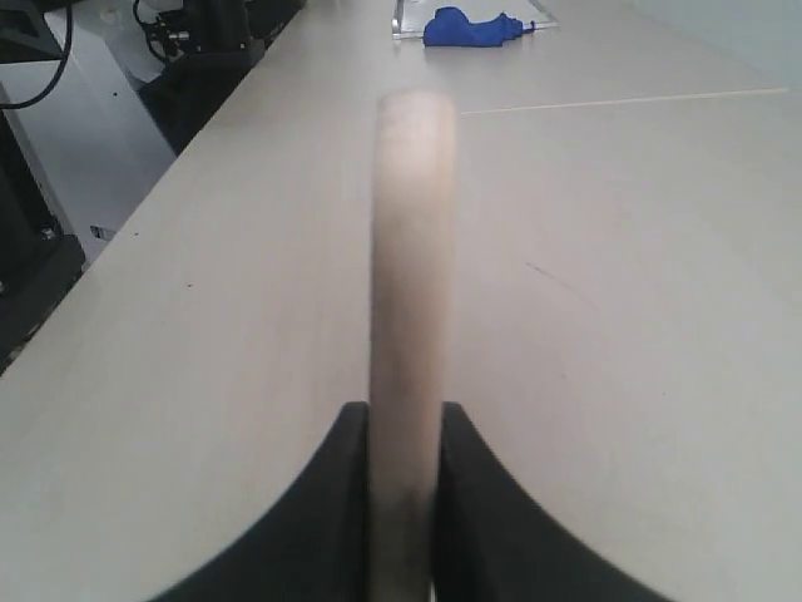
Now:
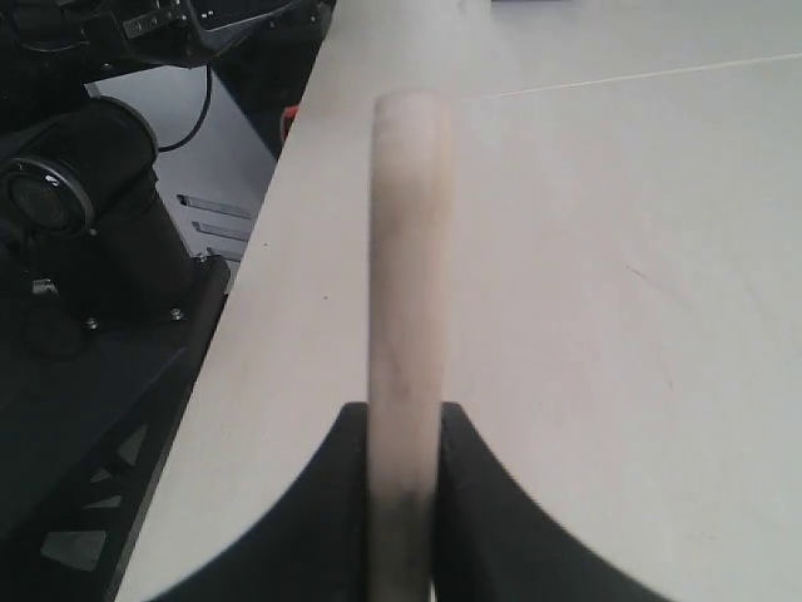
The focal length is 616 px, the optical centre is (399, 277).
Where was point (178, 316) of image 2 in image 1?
[1, 290]
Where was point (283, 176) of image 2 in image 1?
[177, 174]
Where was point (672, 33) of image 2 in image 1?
[595, 75]
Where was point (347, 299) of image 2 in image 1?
[215, 287]
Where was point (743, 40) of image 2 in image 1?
[663, 83]
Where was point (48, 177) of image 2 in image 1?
out of view
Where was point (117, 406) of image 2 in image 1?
out of view
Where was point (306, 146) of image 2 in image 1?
[210, 150]
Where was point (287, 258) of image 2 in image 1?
[158, 247]
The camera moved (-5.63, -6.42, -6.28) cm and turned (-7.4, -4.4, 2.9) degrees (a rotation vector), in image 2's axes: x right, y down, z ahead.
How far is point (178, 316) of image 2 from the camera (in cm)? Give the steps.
In image 1: (1, 290)
Lens distortion: small
With the camera's turn undone = (1, 290) rotated by (7.4, 4.4, -2.9) degrees = (63, 230)
Parallax in x = 63 - 178 = -115 px
Pixels from centre = 63 - 399 = -336 px
Depth = (focal length * move right - pixels from centre * move ahead) / parallax = (616 * (-5.63) - (-336) * (-6.28)) / (-115) = (-3468.08 - 2110.08) / (-115) = -5578.16 / (-115) = 48.5 cm
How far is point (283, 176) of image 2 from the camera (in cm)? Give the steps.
In image 1: (177, 174)
Lens distortion: small
With the camera's turn undone = (177, 174) rotated by (7.4, 4.4, -2.9) degrees = (217, 104)
Parallax in y = 104 - 176 = -72 px
Pixels from centre = 104 - 277 = -173 px
Depth = (focal length * move down - pixels from centre * move ahead) / parallax = (616 * (-6.42) - (-173) * (-6.28)) / (-72) = (-3954.72 - 1086.44) / (-72) = -5041.16 / (-72) = 70.0 cm
